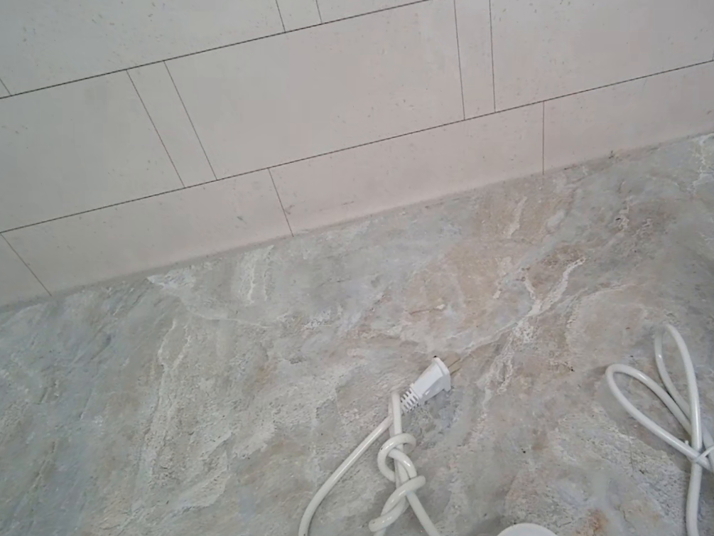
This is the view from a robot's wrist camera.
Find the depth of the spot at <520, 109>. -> Approximately 0.56 metres.
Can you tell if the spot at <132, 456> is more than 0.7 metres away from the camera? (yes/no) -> No.
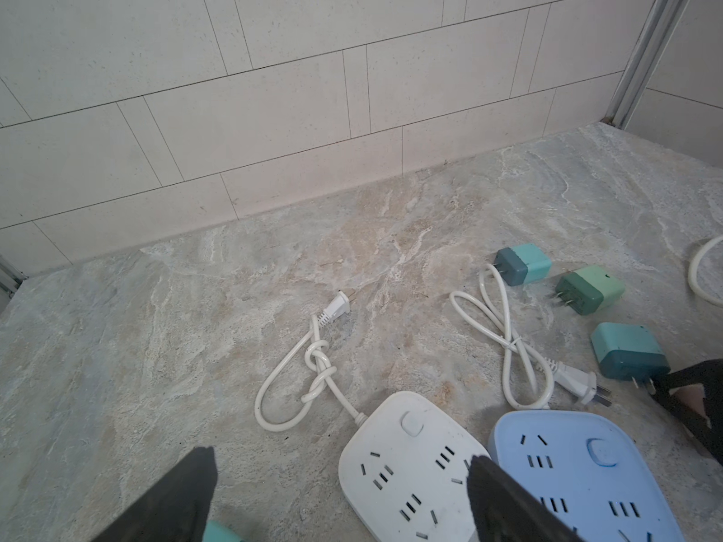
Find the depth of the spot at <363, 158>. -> Approximately 0.58 metres.
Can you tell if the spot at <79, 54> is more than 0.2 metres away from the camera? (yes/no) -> Yes.
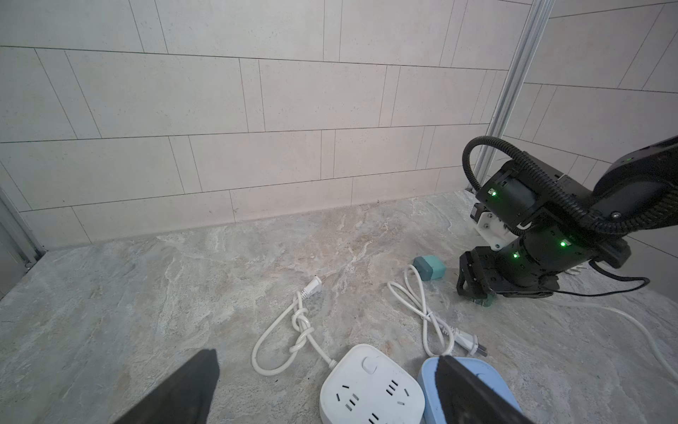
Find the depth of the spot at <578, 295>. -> Approximately 0.43 metres.
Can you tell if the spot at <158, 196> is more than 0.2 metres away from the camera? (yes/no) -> Yes.
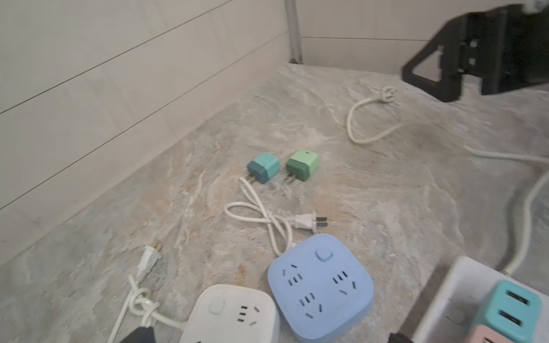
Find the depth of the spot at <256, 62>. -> Approximately 0.77 metres.
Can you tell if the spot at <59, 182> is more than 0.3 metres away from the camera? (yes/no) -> Yes.
